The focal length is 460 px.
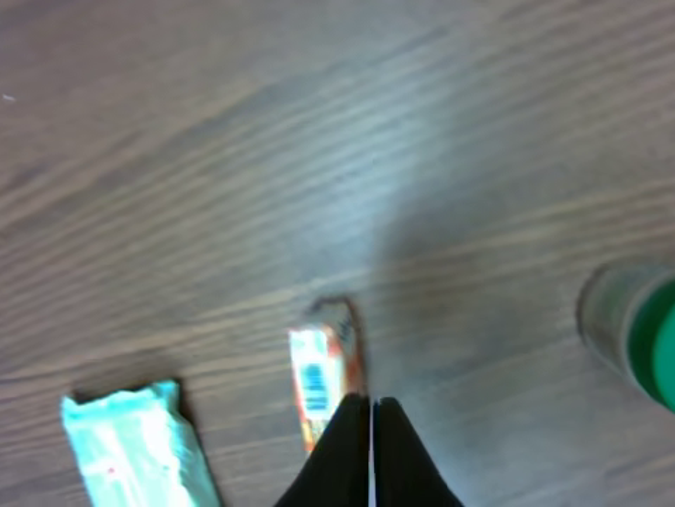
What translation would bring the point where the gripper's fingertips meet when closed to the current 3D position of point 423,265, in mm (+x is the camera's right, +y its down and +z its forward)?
(44, -27, 175)

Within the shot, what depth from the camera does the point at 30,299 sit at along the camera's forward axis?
0.308 meters

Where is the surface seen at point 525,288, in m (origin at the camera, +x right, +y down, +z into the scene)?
(0.111, 0.020, 0.262)

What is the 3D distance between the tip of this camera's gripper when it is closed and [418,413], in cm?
20.0

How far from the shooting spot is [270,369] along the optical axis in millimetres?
290

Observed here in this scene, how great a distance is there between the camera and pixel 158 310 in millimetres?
296

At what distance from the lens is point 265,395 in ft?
0.958

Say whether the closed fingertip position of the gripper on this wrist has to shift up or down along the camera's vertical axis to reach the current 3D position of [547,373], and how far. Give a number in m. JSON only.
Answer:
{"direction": "down", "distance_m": 0.038}

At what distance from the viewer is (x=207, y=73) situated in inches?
10.91

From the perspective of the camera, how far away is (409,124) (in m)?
0.263

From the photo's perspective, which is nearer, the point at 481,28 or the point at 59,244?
the point at 481,28

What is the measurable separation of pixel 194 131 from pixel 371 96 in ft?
0.356

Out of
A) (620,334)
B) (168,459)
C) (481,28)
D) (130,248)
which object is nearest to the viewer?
(620,334)

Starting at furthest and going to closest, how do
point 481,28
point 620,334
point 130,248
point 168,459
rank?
1. point 130,248
2. point 168,459
3. point 481,28
4. point 620,334

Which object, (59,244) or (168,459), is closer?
(168,459)

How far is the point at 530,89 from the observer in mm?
251

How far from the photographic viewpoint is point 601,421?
0.263 meters

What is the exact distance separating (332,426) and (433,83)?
0.748ft

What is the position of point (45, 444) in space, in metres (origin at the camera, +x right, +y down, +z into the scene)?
(-0.192, 0.126, 0.317)

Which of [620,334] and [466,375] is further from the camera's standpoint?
[466,375]

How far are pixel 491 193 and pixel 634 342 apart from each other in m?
0.109

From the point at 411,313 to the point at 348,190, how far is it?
83mm

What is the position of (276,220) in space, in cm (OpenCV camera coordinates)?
(-3.6, -2.0, 28.0)

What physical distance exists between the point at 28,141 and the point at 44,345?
12.9 centimetres

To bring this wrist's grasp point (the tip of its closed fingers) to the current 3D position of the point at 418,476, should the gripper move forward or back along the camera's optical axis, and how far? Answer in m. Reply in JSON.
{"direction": "back", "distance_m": 0.034}

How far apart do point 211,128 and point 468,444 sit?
0.248 metres

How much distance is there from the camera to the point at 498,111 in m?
0.255
